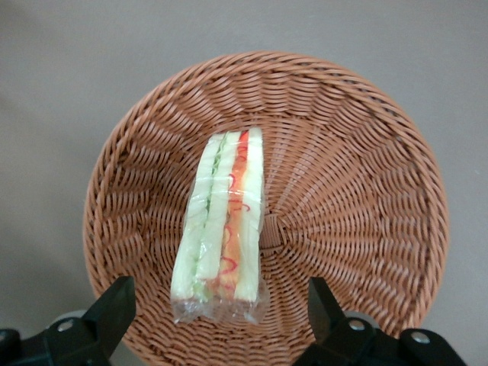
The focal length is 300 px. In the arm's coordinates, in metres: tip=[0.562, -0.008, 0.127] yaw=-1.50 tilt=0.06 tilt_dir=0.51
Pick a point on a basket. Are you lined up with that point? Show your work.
Basket: at (357, 183)
Going straight down, the gripper lands at: (224, 279)
Gap right in the image ≈ 0.112 m
Gap up in the image ≈ 0.041 m
Image right, in the arm's axes = (cos(yaw), sin(yaw)) = (cos(-1.50), sin(-1.50)) = (0.071, -0.997)
Image up, in the arm's axes = (-sin(yaw), cos(yaw)) = (0.997, 0.071)
Move = gap right × image right + gap up × image up = 0.112 × (0.071, -0.997) + 0.041 × (0.997, 0.071) = (0.049, -0.109) m
Goal = tip + move = (0.562, -0.008) + (0.049, -0.109) = (0.611, -0.117) m
Length of the move = √(0.049² + (-0.109)²) = 0.120 m
Lined up (within 0.02 m)? 0.120 ≥ 0.02, so no
